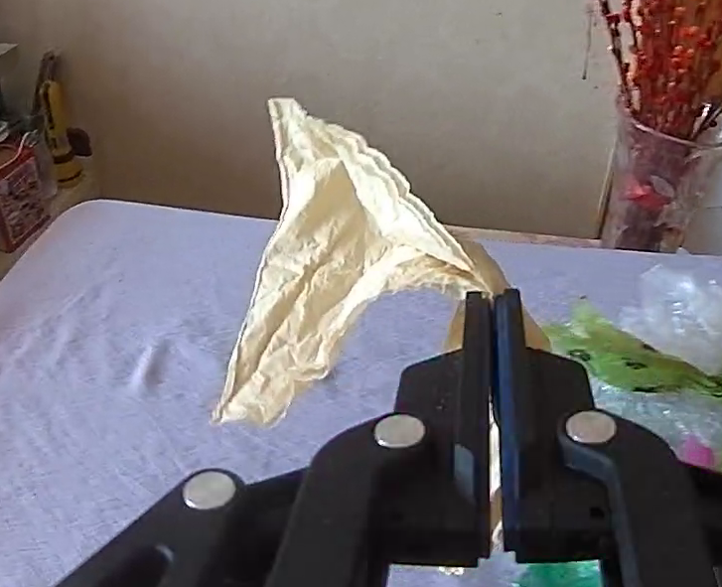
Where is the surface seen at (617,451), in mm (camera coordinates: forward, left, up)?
(74, -32, -22)

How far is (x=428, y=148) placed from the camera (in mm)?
956

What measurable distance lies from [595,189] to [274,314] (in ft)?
2.98

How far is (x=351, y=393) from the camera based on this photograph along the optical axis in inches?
13.13

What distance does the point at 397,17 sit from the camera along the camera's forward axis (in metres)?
0.82

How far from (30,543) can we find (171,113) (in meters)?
0.88

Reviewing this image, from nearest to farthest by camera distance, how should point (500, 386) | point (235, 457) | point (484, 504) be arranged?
point (484, 504), point (500, 386), point (235, 457)

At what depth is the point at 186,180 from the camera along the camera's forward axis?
42.60 inches

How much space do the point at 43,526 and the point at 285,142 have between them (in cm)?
23.4

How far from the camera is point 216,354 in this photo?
13.96 inches

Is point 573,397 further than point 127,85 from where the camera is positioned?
No

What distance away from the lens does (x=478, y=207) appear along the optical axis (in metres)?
1.01

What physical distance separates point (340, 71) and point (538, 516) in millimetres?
905

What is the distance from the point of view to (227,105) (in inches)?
38.12

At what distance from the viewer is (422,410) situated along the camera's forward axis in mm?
92

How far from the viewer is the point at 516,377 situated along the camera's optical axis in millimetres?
95

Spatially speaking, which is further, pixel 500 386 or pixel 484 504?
pixel 500 386

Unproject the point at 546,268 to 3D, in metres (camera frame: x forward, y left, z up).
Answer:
(0.412, -0.129, 0.016)

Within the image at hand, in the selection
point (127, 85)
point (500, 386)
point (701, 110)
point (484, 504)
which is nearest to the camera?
point (484, 504)

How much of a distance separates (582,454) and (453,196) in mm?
957

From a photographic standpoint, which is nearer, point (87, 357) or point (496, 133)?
point (87, 357)

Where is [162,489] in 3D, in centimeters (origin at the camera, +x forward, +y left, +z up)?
(28.3, 10.1, -9.9)

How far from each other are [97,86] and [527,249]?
88.5 centimetres
